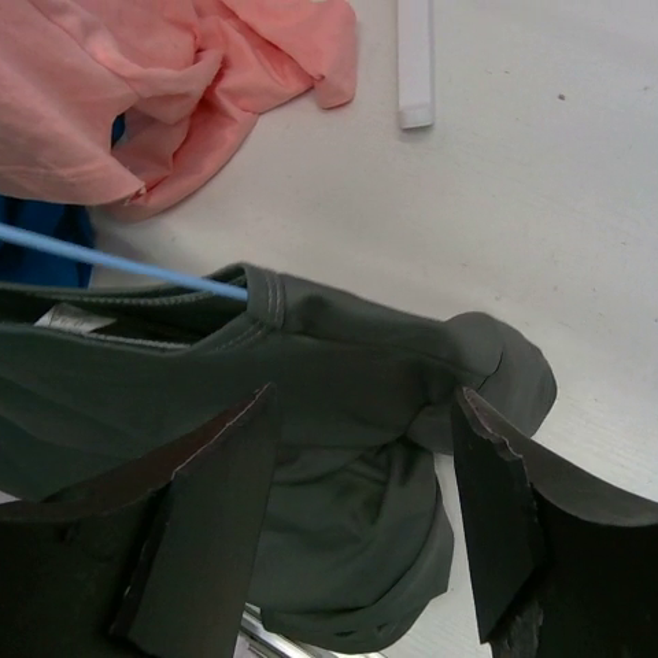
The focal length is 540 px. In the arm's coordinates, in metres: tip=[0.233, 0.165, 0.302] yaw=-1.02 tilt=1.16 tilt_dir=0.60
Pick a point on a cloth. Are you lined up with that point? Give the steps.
Cloth: pixel (41, 78)
Where the gripper would land if lowered straight down: (423, 451)
Error right in the picture ≈ -0.217 m
Error up in the picture ≈ 0.212 m
Picture right, in the arm's axes = (cos(yaw), sin(yaw)) = (cos(-1.02), sin(-1.02)) = (0.523, -0.852)
Picture up, in the arm's axes = (-sin(yaw), cos(yaw)) = (0.852, 0.523)
Move = error right * picture right + error up * picture up = -0.217 * (0.523, -0.852) + 0.212 * (0.852, 0.523) = (0.067, 0.296) m
New position = tip + move = (0.233, 0.165) + (0.067, 0.296) = (0.300, 0.461) m
Distance to move = sqrt(0.067^2 + 0.296^2) = 0.303 m
Lined up (within 0.02 m)? 0.303 >= 0.02, so no
